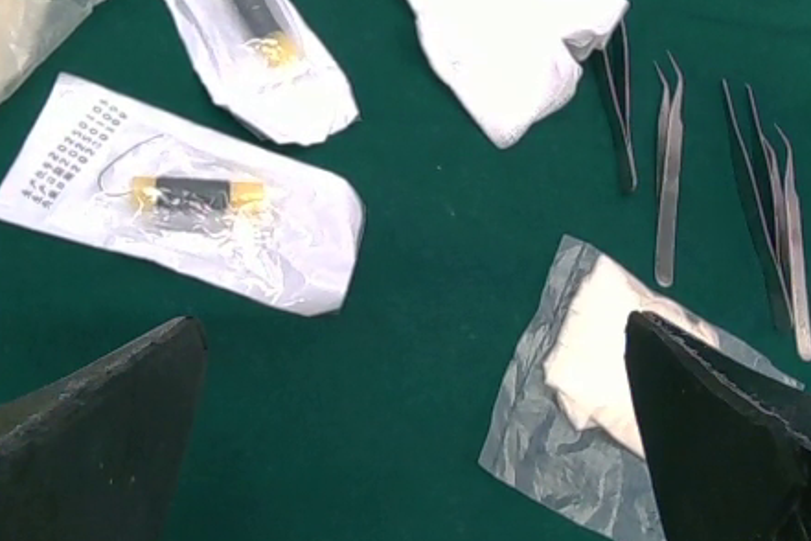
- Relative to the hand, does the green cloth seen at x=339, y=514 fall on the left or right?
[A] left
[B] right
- A
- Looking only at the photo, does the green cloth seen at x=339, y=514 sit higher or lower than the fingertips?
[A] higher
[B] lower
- B
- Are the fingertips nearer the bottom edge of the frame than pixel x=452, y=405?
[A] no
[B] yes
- A
